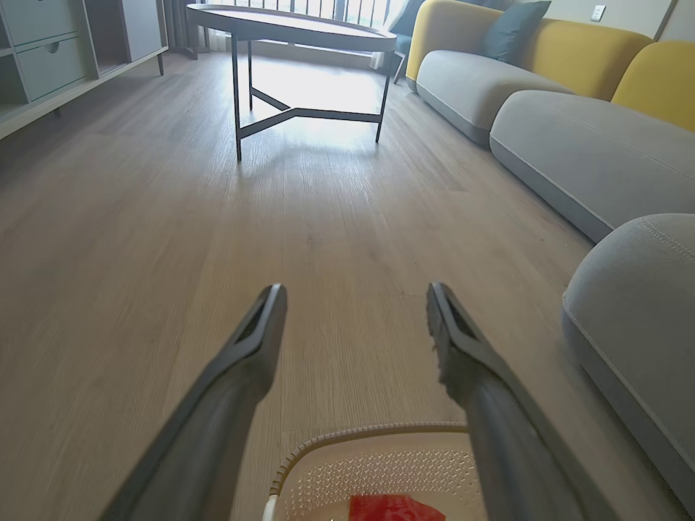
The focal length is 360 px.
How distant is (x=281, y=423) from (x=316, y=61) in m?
3.308

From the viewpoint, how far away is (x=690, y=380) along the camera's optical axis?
452 millimetres

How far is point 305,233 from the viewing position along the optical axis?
1.002 meters

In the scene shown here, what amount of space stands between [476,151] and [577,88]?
0.657m

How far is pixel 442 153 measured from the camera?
5.417ft

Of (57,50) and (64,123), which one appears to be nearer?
(57,50)

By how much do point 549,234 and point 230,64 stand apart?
101.45 inches

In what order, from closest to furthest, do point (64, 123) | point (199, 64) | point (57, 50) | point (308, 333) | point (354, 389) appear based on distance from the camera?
point (354, 389) → point (308, 333) → point (57, 50) → point (64, 123) → point (199, 64)

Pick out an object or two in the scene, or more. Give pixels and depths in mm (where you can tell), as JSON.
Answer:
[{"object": "clothing", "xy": [392, 508]}, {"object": "basket", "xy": [371, 462], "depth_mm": 445}]

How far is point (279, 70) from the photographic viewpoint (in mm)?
2655

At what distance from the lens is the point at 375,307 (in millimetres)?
797

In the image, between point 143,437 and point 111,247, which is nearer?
point 143,437

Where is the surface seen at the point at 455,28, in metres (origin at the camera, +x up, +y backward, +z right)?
(1.639, -2.379, 0.754)

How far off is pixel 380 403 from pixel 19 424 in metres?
0.548

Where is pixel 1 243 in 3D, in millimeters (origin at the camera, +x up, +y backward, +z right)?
(40, -841, -813)

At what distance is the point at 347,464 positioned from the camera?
0.436 metres

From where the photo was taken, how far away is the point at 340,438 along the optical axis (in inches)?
15.87

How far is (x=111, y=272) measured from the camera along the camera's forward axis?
80.3cm
